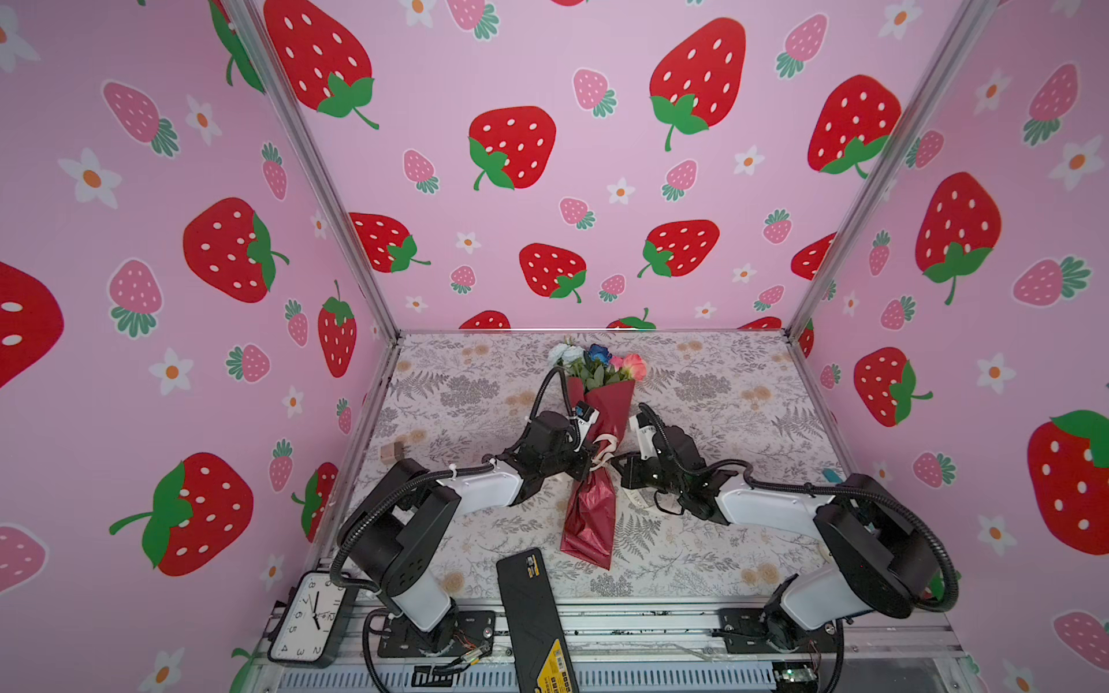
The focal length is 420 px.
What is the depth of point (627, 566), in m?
0.830
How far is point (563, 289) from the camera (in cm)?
117.1
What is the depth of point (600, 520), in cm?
86.6
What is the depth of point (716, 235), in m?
1.048
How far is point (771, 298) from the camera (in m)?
1.199
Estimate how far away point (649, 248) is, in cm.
107.3
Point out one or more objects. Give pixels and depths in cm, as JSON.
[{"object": "white fake flower stem", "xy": [568, 354], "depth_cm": 110.5}, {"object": "dark red wrapping paper", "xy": [590, 536], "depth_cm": 82.7}, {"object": "blue fake rose stem", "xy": [597, 352], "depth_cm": 110.1}, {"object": "beige ribbon pile", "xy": [606, 457], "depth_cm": 90.4}, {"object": "large pink fake rose stem", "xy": [638, 365], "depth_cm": 110.7}, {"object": "small brown ribbon spool", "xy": [390, 453], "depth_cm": 96.2}]
